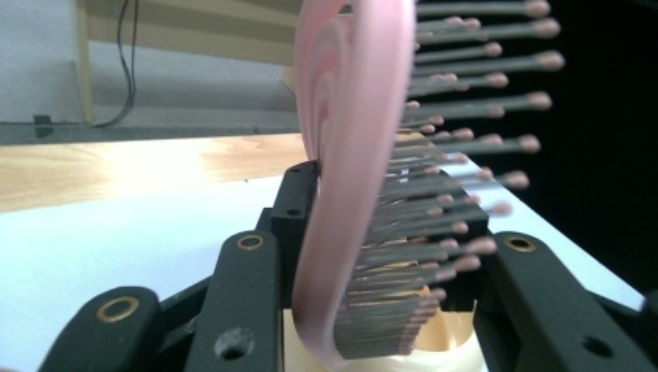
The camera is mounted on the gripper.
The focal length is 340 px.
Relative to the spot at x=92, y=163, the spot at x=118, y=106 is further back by 117 centimeters.
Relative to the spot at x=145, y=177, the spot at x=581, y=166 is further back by 49 centimeters.
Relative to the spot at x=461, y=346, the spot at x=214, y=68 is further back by 190 centimeters.
